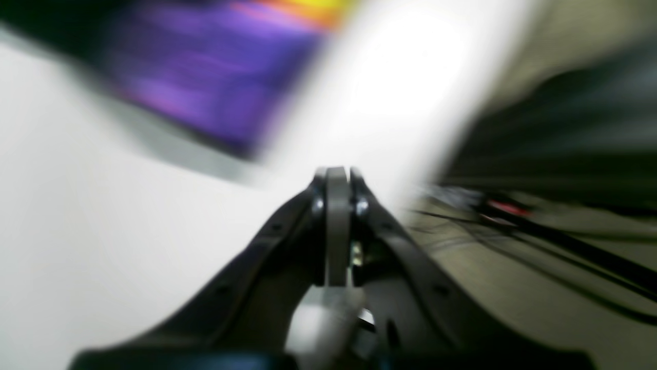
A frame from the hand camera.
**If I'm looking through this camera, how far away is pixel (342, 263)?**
9.6 cm from the camera.

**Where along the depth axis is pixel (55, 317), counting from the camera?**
The depth is 14.8 cm.

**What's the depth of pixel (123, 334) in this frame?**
Roughly 14.6 cm.

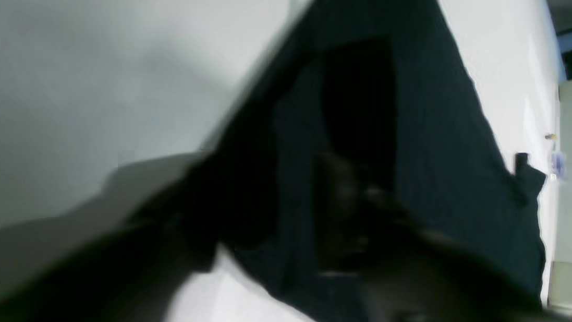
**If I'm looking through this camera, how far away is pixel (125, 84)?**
8.5 cm from the camera.

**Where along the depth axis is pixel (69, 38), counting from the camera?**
The depth is 7.7 cm.

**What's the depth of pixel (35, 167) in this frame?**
Roughly 7.0 cm.

